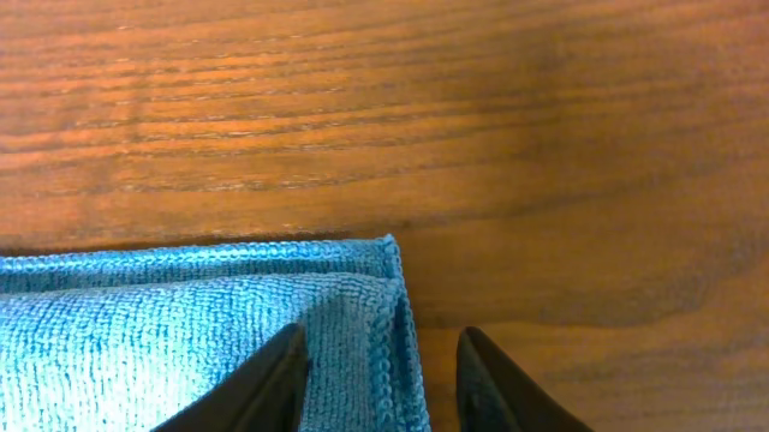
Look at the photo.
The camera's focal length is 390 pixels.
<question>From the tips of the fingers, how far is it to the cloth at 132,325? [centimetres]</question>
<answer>Roughly 6.3 cm.</answer>
